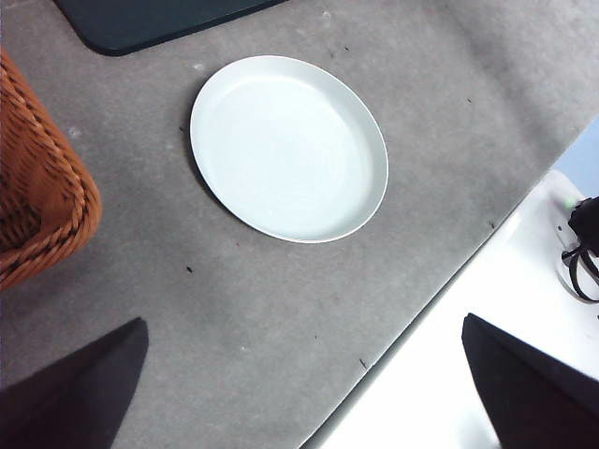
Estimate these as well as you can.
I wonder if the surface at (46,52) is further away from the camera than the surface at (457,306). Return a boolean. False
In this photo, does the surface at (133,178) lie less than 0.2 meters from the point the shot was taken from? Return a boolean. False
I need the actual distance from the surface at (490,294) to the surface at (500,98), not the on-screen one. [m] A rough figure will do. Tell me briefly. Looks like 0.27 meters.
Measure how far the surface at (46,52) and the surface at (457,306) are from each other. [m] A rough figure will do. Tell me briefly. Best guess: 0.42 meters.
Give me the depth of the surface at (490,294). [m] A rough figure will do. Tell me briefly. Around 0.43 meters.
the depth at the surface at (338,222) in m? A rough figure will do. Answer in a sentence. The camera is 0.38 meters from the surface at (338,222).
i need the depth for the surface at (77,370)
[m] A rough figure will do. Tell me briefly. 0.09 meters from the camera.
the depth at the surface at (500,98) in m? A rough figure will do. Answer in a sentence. The depth is 0.55 meters.
